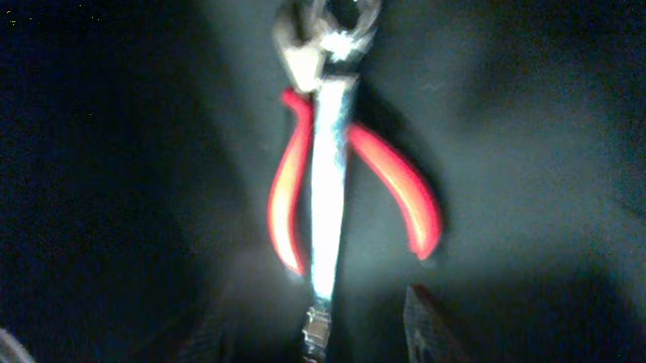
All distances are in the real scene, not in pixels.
Query: How far is the spot at pixel 402,332 from the spot at pixel 118,312?
Result: ~12.9cm
Query: Say the depth of the spot at pixel 518,84.
Result: ~12.0cm
Query: What's the distance from my viewpoint to the spot at pixel 402,332?
Result: ~16.7cm
Query: Depth estimate for the spot at pixel 511,255, please.
Result: ~14.4cm
Query: Relative to the camera, is the spot at pixel 118,312 nearer than the spot at pixel 353,277? Answer yes or no.
Result: yes
Query: How far does the camera sit from the spot at pixel 385,288?
Result: ~15.9cm
